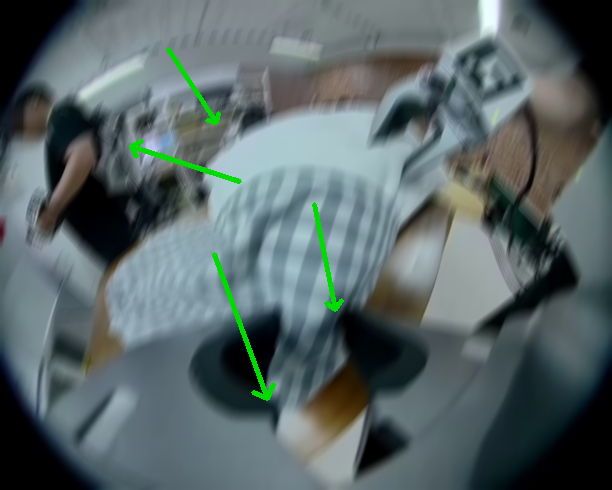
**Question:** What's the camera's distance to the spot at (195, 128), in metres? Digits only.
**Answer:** 1.61

